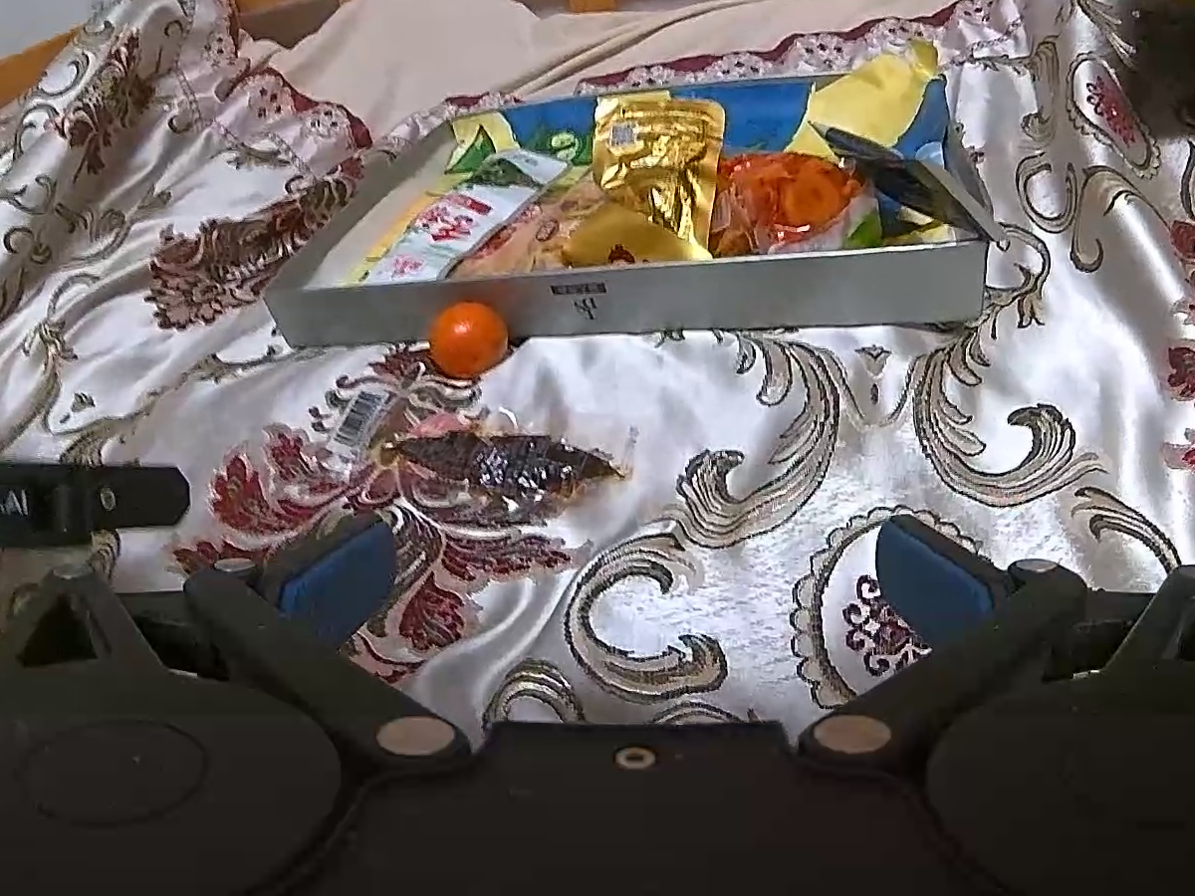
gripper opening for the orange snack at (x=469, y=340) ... 0.03 meters.
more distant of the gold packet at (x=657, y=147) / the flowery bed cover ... The gold packet.
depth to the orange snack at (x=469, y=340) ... 0.31 meters.
